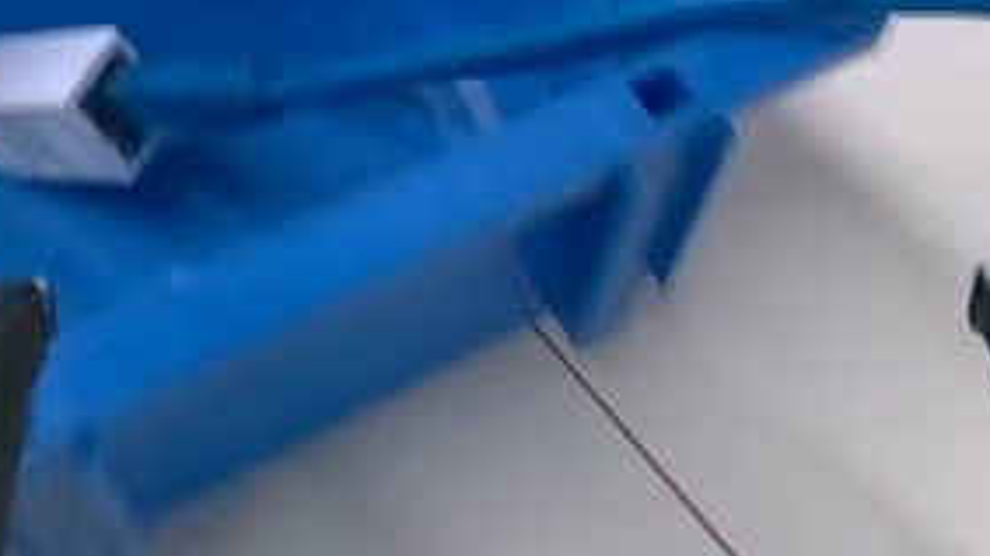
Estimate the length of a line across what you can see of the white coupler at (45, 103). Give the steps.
Real span ≈ 2.8 cm
Endpoints: (45, 29), (45, 180)
Apparent span = 180 - 29 = 151 px
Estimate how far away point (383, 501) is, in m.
0.229
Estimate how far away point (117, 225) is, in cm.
25.5
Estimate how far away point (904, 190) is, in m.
0.252
